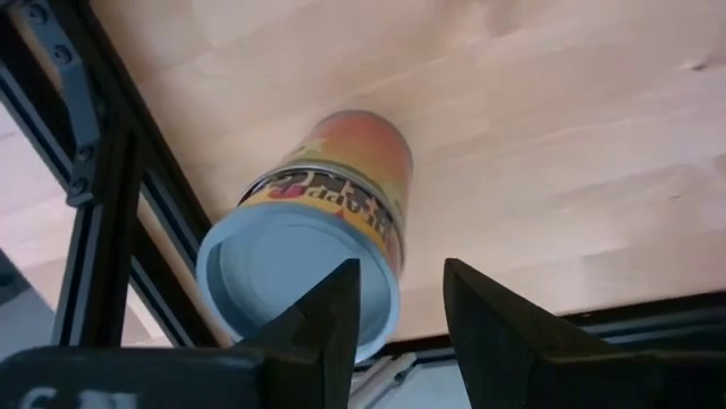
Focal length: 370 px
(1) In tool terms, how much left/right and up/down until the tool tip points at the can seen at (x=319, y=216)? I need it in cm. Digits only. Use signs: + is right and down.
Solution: (-2.4, -1.5)
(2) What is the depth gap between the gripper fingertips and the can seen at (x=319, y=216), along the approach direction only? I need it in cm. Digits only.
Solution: 0.8
